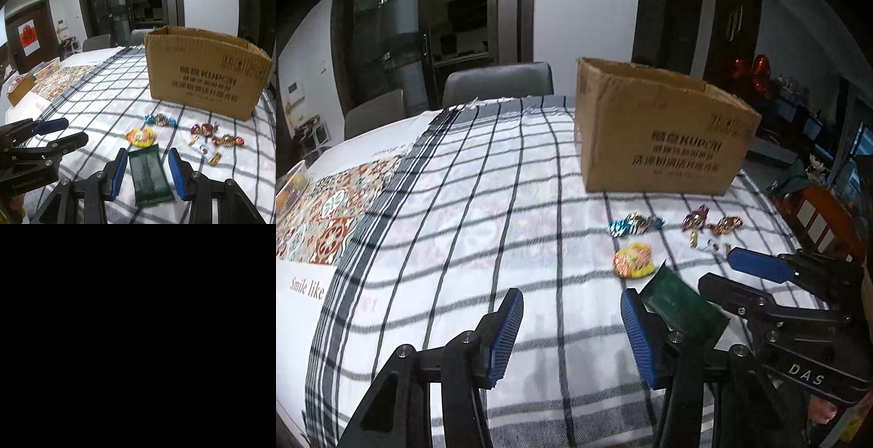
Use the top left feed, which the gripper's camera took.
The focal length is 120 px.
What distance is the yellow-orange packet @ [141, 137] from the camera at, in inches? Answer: 7.9 inches.
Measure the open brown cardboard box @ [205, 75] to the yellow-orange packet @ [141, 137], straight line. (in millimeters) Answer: 155 millimeters.
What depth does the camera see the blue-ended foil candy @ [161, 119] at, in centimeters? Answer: 22.2 centimeters.
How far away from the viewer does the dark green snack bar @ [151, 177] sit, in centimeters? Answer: 15.5 centimeters.
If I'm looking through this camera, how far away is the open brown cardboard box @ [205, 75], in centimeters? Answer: 18.0 centimeters.
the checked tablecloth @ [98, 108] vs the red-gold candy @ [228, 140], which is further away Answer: The checked tablecloth.
